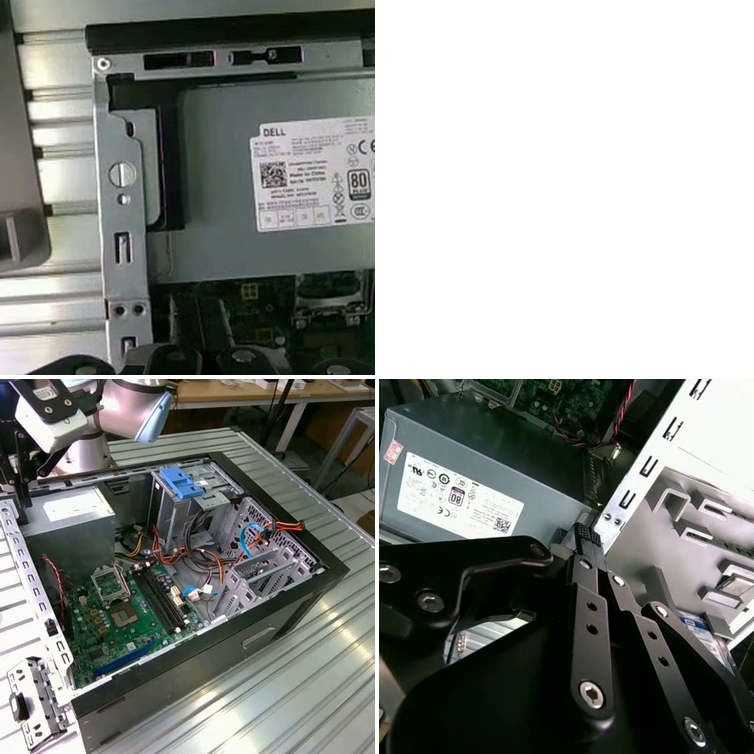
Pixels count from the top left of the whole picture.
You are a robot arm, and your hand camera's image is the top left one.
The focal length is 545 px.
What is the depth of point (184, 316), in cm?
14.3
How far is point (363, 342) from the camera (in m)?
0.351
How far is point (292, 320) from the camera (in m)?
0.349
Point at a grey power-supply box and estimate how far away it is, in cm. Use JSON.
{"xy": [321, 174], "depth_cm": 21.6}
